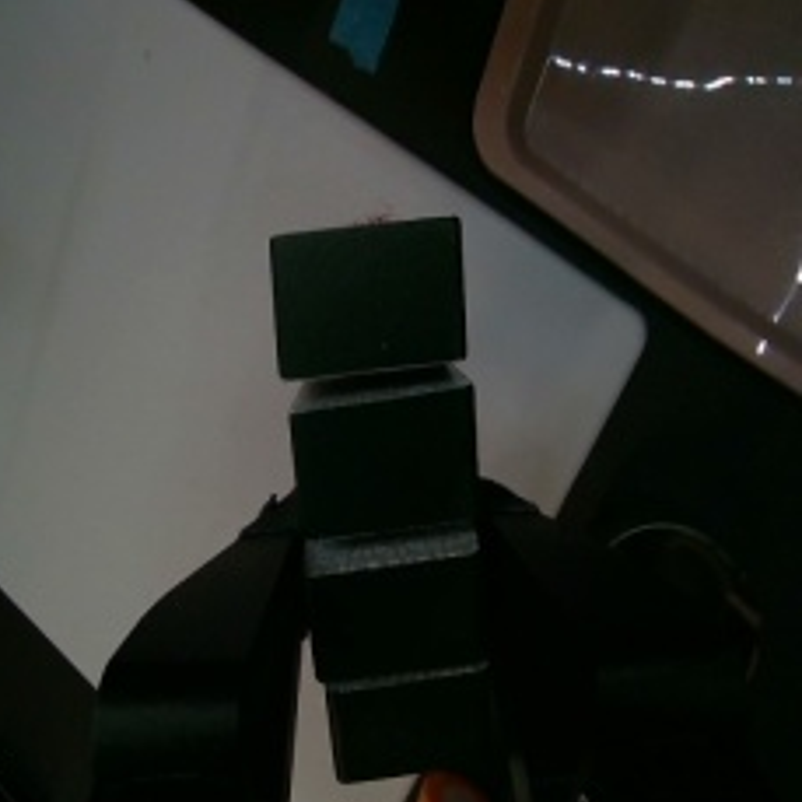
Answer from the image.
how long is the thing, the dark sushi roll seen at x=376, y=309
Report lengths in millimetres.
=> 35 mm
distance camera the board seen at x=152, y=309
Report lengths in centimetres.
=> 28.1 cm
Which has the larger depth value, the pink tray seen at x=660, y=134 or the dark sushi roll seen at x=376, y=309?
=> The pink tray
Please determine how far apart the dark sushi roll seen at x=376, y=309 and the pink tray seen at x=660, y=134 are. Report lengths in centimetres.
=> 15.4 cm
